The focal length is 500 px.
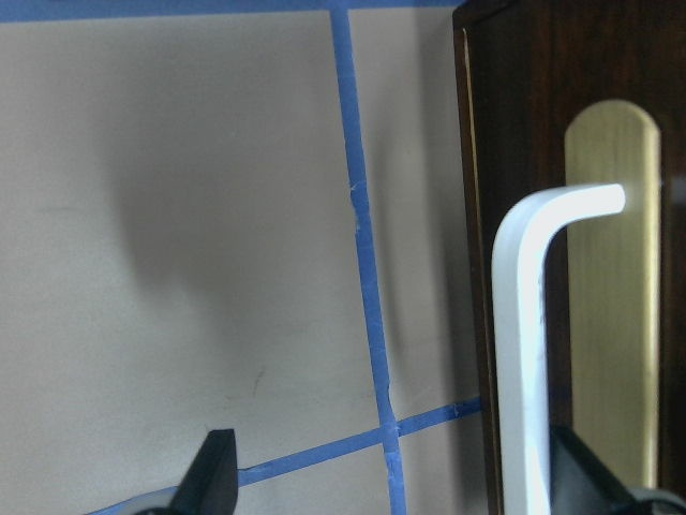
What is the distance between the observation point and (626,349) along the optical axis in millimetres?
166

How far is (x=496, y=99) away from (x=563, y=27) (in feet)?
0.173

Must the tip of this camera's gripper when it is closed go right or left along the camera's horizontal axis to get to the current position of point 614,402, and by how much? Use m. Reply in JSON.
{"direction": "right", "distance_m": 0.081}

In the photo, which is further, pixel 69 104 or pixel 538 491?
pixel 69 104

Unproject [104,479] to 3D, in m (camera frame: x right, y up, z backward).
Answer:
(-0.124, -0.113, -0.254)

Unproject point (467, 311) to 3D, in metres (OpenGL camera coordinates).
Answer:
(0.075, -0.032, -0.304)

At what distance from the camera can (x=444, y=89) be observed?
0.918 feet

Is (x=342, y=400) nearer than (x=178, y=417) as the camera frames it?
No

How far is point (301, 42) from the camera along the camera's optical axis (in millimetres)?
253

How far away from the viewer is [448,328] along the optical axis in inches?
11.89

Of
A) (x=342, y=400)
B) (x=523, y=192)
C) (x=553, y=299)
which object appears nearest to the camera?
(x=553, y=299)

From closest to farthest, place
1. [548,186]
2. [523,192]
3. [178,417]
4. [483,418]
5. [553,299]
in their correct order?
1. [553,299]
2. [548,186]
3. [523,192]
4. [178,417]
5. [483,418]

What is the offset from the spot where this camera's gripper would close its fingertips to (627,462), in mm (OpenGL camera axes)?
(84, -12, -9)

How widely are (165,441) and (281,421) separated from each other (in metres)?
0.061

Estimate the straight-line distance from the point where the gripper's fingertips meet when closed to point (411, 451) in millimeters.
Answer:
160

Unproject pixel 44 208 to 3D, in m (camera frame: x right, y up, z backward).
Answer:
(-0.139, 0.024, -0.230)

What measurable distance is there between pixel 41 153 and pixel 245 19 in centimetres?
11.5

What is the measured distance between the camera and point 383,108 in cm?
27.1

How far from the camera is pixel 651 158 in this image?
0.512 feet

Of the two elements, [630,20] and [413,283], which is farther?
[413,283]

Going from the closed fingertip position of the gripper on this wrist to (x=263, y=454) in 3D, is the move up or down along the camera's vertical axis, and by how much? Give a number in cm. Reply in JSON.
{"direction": "down", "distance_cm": 5.1}

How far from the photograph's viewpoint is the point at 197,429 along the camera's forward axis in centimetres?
26.5

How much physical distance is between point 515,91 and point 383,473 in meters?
0.227

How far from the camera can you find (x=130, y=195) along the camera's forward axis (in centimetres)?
23.9

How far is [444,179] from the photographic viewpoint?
0.287 metres

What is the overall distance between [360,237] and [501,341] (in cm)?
13.5

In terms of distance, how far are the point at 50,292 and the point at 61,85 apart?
9.6 cm
